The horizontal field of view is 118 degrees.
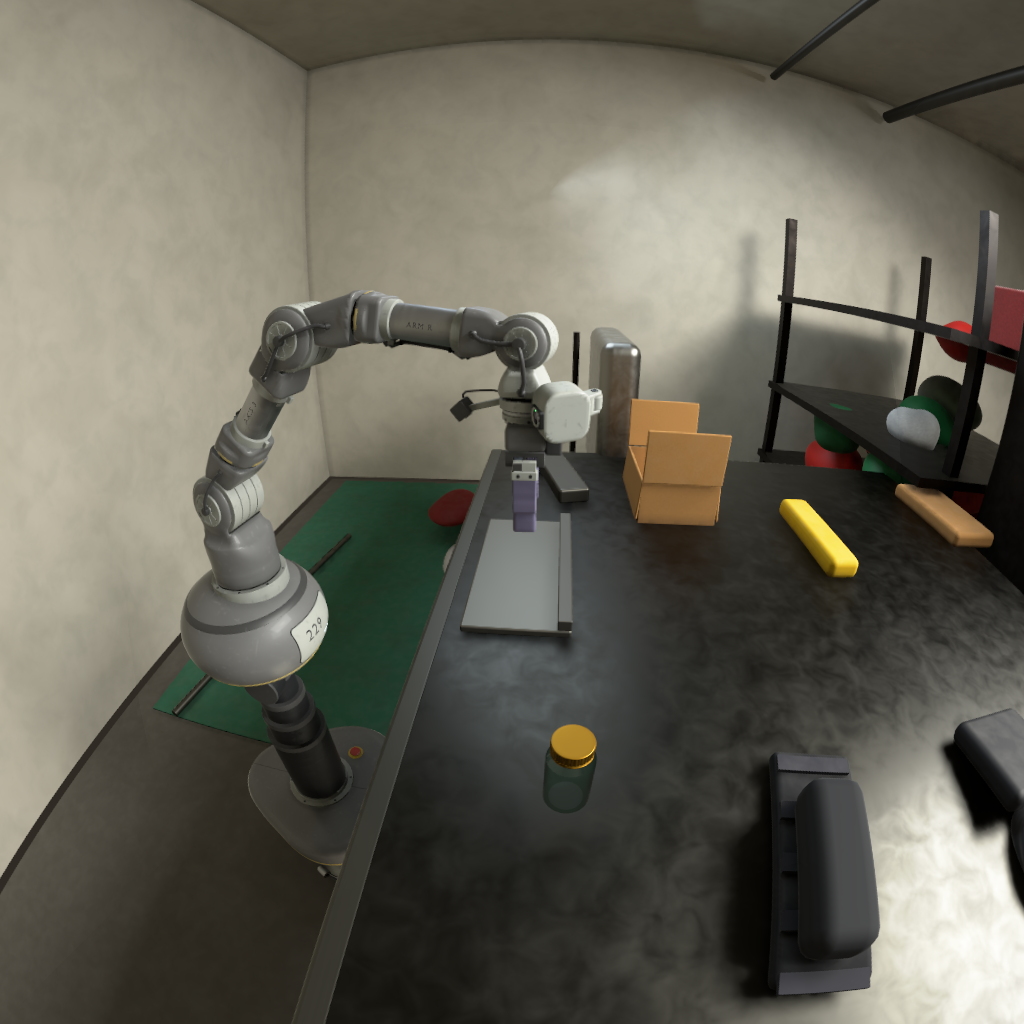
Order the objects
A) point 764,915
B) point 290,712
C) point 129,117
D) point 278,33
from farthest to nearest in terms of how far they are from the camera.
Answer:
1. point 278,33
2. point 129,117
3. point 290,712
4. point 764,915

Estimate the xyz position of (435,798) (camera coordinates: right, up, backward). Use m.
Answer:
(-0.114, -0.427, -0.649)

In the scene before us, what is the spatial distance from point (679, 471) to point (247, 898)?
6.052 ft

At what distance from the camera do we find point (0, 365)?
1012mm

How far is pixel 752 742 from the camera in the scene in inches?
28.12

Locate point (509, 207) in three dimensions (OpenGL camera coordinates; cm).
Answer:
(-1.7, 207.6, -294.9)

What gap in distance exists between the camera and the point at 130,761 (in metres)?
1.402

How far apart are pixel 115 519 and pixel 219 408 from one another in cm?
97.1

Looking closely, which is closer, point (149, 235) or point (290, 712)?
point (290, 712)

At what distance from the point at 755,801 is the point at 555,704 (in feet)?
1.257

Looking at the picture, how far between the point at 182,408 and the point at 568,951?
2.661 meters

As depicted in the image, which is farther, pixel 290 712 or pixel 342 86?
pixel 342 86

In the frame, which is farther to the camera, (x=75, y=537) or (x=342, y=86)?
(x=342, y=86)

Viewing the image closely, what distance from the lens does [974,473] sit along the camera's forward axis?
156.3 centimetres

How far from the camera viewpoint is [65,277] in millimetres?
1226

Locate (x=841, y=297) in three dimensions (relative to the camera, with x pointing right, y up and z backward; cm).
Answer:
(248.1, 161.5, -292.1)

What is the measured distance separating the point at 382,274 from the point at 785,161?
120.68 inches

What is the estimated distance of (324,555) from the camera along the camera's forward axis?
9.212 ft

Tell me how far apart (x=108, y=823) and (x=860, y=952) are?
2.149 metres

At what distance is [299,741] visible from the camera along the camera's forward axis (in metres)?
1.065

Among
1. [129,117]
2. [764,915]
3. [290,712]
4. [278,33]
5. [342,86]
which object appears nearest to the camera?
[764,915]

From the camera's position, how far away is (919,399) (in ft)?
6.759

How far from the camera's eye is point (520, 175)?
111.66 inches
